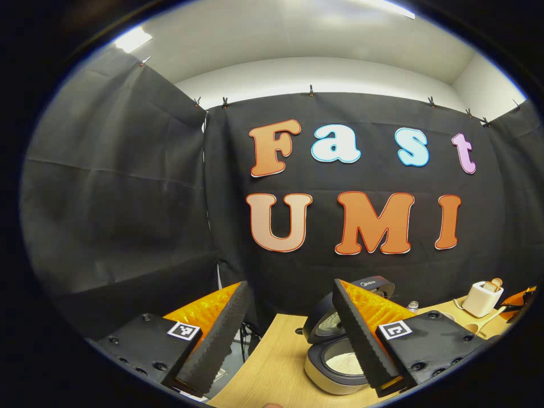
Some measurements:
<question>Say the depth of the spot at pixel (x=215, y=174).
A: 1931mm
B: 3994mm
C: 934mm</question>
<answer>C</answer>
<question>Say how far the spot at pixel (x=376, y=234) is from the spot at pixel (x=300, y=104).
A: 441mm
B: 831mm
C: 2949mm
D: 1566mm</question>
<answer>B</answer>
<question>How long would a straight line from the spot at pixel (x=242, y=89) to the spot at pixel (x=205, y=94) be?
A: 586mm
B: 1274mm
C: 2770mm
D: 269mm</question>
<answer>D</answer>
<question>Identify the one closer to the camera: the spot at pixel (x=339, y=85) or the spot at pixel (x=242, y=89).
A: the spot at pixel (x=339, y=85)
B: the spot at pixel (x=242, y=89)</question>
<answer>A</answer>
<question>how far away is the spot at pixel (x=376, y=234) from the camera in this shot
A: 676mm
B: 313mm
C: 67mm
D: 145mm</question>
<answer>A</answer>
